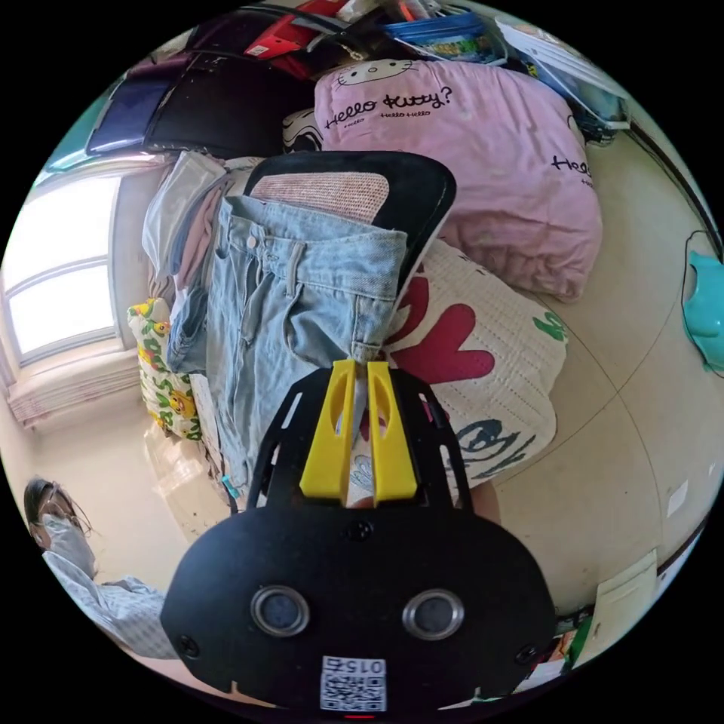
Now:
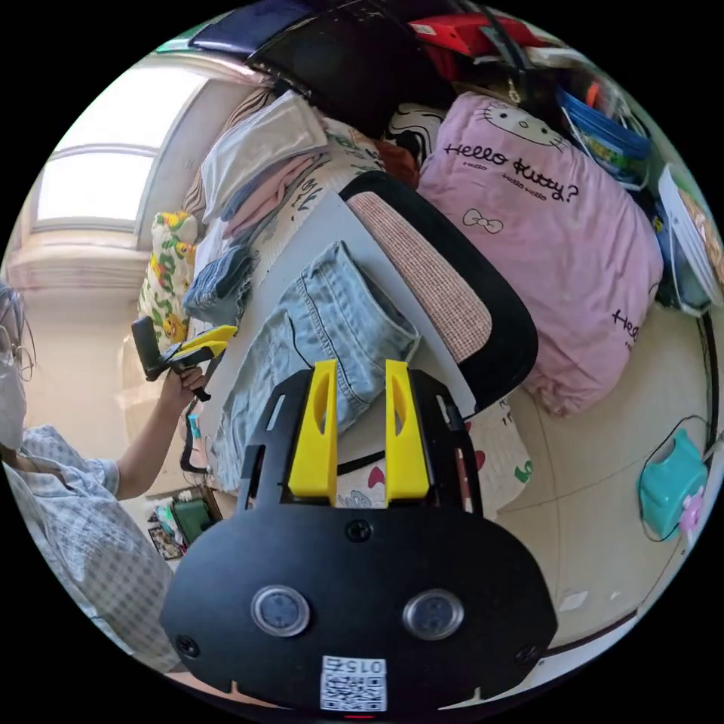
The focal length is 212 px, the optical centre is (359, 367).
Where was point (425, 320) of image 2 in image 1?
[320, 214]
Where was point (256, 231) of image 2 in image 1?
[203, 269]
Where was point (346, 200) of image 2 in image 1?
[249, 195]
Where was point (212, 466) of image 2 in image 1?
hidden
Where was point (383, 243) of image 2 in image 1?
[279, 199]
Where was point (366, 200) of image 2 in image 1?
[261, 184]
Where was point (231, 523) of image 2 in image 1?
on the gripper
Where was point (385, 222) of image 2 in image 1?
[277, 186]
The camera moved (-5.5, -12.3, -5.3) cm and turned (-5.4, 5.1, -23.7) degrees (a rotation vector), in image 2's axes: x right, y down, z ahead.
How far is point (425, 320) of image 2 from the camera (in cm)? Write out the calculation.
Same point in image 1: (320, 214)
Lens distortion: too large to triangulate
Estimated depth ≈ 21.3 cm
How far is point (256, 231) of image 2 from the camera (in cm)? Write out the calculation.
Same point in image 1: (203, 269)
Lens distortion: too large to triangulate
Estimated depth ≈ 45.4 cm
